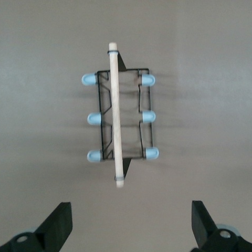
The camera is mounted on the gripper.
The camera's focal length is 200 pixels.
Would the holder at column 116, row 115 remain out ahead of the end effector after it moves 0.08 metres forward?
Yes.

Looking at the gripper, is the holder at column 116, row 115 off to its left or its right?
Left.

